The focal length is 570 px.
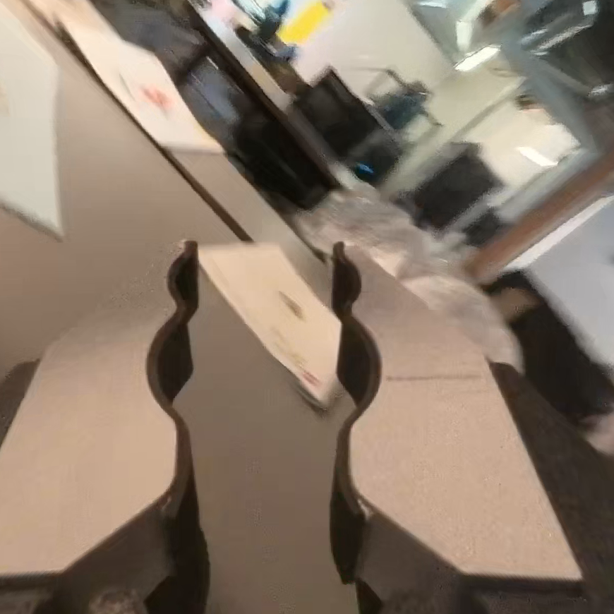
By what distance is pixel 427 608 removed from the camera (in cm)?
6.2

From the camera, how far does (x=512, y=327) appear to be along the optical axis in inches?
78.99

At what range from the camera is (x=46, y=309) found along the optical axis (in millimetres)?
213

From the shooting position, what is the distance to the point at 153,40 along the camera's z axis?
228.3 cm

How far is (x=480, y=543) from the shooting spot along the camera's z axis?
69mm

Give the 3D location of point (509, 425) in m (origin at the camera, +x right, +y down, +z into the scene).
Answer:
(0.029, 0.017, 0.085)

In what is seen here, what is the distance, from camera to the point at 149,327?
101 mm

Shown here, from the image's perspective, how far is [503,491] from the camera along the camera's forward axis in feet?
0.25

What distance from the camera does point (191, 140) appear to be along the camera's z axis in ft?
1.76

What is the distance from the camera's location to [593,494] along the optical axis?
75 millimetres
